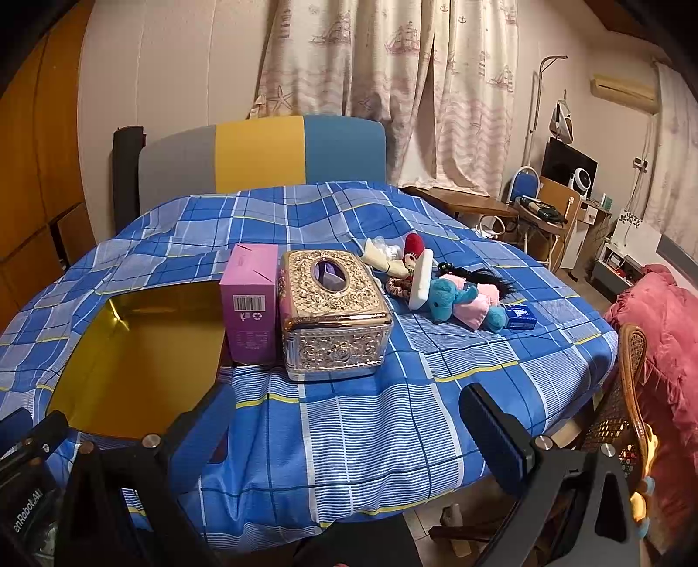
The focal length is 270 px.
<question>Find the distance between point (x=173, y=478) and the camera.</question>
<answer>approx. 5.3 cm</answer>
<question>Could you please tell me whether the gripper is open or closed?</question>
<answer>It is open.</answer>
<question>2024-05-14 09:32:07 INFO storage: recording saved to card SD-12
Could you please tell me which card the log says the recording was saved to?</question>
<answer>SD-12</answer>
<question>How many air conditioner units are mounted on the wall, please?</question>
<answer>One</answer>
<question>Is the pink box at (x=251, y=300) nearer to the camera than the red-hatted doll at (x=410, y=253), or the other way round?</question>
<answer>the pink box</answer>
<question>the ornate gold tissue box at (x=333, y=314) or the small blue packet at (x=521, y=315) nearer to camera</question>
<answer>the ornate gold tissue box</answer>
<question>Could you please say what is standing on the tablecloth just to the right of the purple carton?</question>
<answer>It is an ornate gold-coloured tissue box with an oval opening in its lid.</answer>
